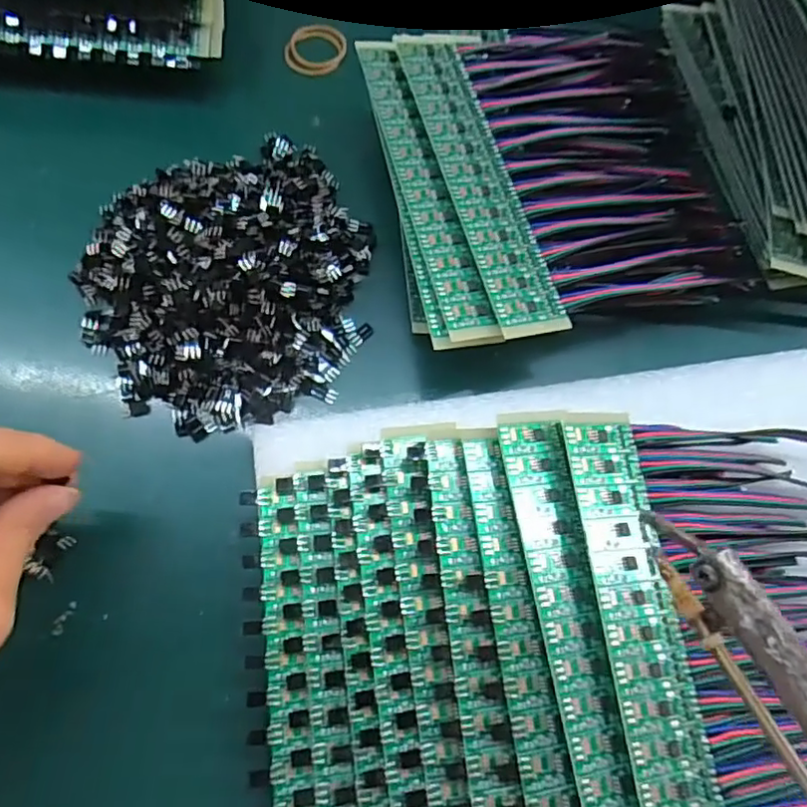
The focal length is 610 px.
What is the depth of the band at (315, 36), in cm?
34.9
